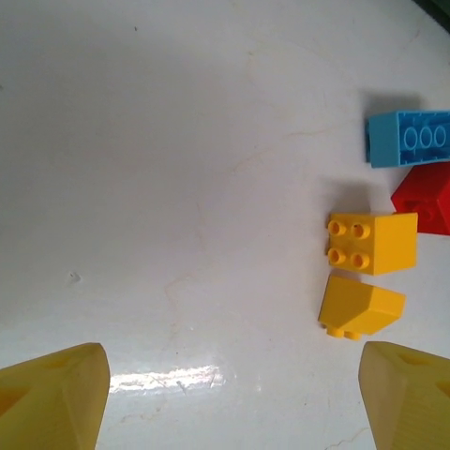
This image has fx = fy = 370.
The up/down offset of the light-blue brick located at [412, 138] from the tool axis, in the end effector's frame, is 2.3 cm up.
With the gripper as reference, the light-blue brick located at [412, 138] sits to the right.
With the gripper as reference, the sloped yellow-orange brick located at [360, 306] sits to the right.
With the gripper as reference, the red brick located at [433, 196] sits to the right.
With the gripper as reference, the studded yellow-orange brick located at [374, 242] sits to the right.
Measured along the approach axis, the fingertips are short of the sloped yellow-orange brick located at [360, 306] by 9.0 cm.
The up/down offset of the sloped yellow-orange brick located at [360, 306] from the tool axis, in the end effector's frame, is 5.3 cm down.
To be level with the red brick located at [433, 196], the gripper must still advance 14.0 cm.
